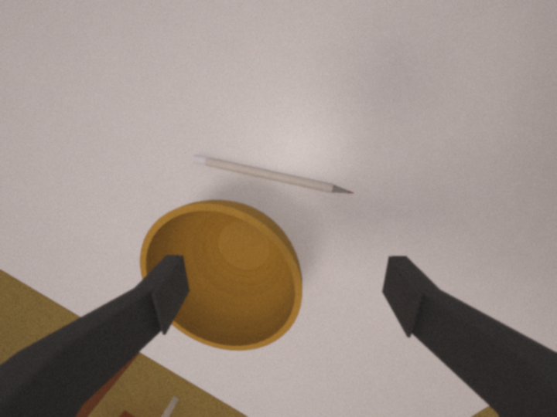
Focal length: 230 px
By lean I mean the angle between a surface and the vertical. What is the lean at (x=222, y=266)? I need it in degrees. Approx. 45 deg
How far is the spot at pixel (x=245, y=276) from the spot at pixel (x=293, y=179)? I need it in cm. Approx. 10.7 cm
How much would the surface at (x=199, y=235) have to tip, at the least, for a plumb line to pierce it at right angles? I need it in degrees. Approx. 51 deg
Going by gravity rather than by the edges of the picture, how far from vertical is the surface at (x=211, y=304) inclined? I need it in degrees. Approx. 26 deg
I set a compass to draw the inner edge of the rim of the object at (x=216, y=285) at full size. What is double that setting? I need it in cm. Approx. 11.1 cm
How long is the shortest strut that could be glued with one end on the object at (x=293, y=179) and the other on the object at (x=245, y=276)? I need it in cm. Approx. 2.7 cm
